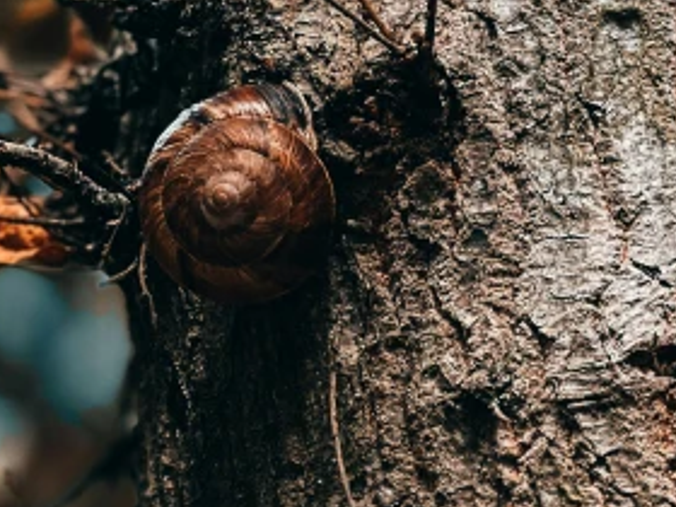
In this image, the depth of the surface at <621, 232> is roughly 36 centimeters.
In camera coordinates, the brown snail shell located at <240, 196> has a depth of 35 centimeters.
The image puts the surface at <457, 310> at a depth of 36 centimeters.
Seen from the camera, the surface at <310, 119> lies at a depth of 38 centimeters.
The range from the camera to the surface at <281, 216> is 36 centimeters.
